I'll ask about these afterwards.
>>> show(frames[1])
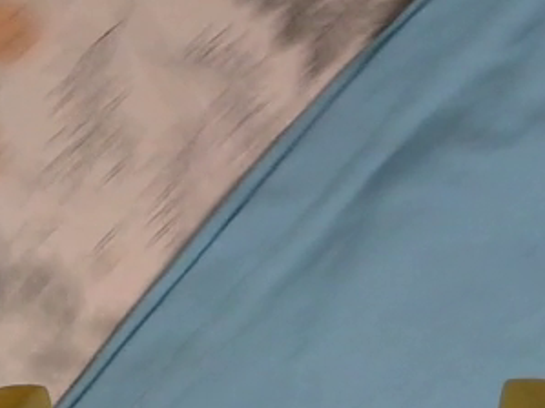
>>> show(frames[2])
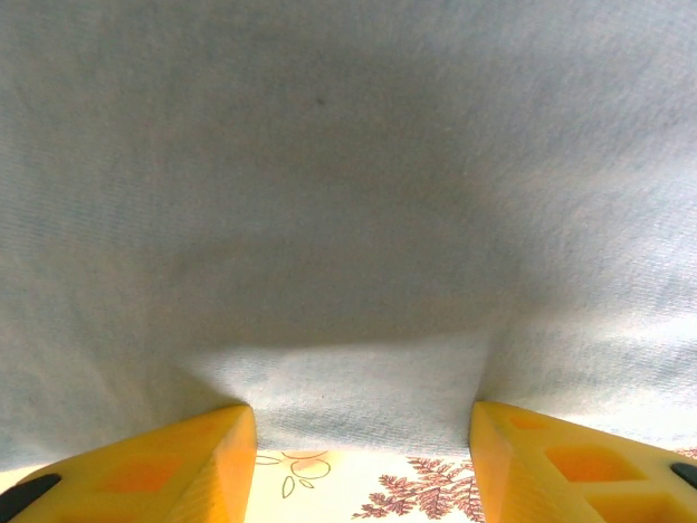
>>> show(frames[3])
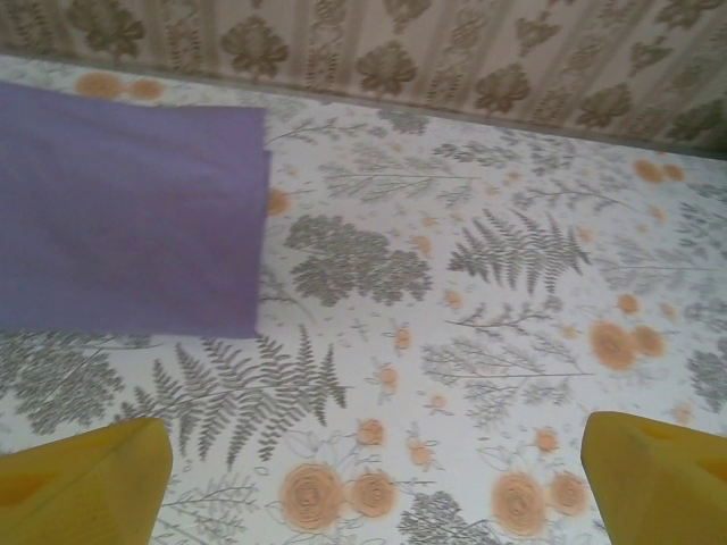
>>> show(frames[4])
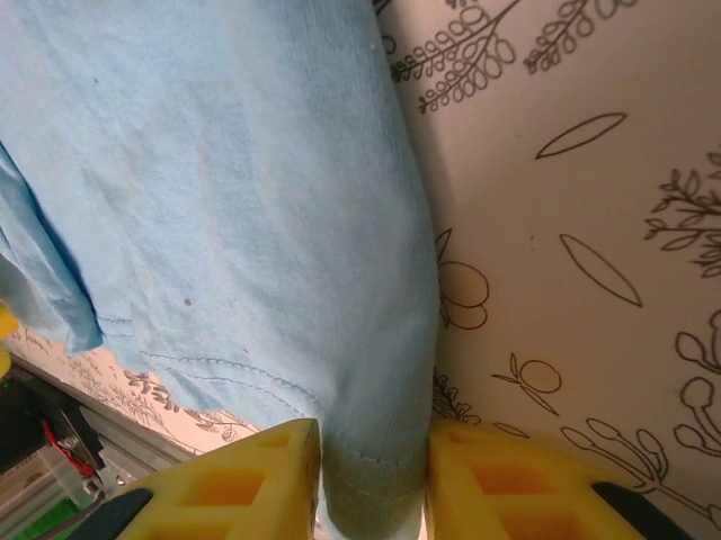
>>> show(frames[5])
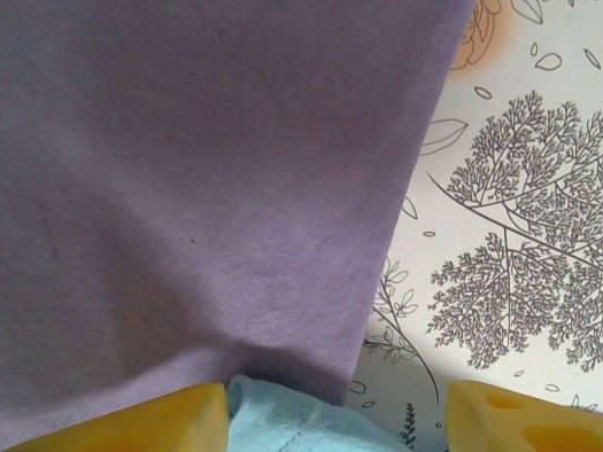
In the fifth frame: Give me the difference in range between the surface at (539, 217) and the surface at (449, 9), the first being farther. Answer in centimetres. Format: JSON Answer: {"value_cm": 4.4}
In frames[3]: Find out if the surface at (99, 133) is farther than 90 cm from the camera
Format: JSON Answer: {"value": false}
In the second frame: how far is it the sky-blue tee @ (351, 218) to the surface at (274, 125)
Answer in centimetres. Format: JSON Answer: {"value_cm": 1.8}
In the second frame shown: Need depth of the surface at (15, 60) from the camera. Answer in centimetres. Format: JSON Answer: {"value_cm": 5.4}
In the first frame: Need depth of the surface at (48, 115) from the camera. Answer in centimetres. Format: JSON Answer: {"value_cm": 19.9}
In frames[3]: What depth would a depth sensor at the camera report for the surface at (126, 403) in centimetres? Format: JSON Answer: {"value_cm": 28.9}
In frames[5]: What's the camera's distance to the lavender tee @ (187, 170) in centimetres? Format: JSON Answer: {"value_cm": 8.9}
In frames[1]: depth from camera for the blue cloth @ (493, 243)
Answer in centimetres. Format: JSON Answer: {"value_cm": 23.2}
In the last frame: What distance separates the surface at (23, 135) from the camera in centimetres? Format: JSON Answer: {"value_cm": 8.1}
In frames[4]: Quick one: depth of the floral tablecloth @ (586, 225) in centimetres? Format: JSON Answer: {"value_cm": 5.8}
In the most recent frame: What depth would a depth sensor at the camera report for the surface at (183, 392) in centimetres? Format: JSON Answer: {"value_cm": 8.5}
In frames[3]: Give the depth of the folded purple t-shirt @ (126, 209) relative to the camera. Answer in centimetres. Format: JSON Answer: {"value_cm": 33.6}
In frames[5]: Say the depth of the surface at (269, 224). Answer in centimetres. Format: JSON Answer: {"value_cm": 9.5}
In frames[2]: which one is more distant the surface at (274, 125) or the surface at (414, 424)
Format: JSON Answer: {"value": "surface at (414, 424)"}
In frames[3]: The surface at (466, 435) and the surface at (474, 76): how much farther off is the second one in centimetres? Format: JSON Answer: {"value_cm": 17.1}
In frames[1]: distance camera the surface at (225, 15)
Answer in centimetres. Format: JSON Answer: {"value_cm": 19.8}
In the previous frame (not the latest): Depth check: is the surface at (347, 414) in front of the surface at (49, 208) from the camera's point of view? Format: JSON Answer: {"value": true}
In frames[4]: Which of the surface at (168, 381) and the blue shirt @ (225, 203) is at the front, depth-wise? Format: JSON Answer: {"value": "blue shirt @ (225, 203)"}
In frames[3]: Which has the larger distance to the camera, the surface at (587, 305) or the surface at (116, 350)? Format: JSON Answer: {"value": "surface at (587, 305)"}
